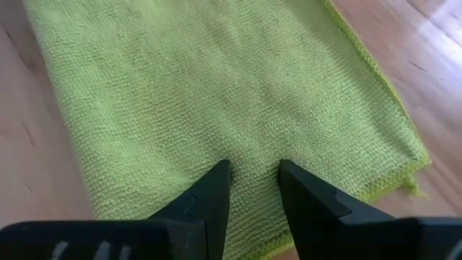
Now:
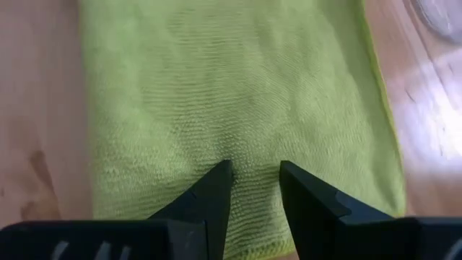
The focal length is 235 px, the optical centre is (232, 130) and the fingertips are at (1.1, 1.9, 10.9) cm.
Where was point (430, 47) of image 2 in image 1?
[420, 5]
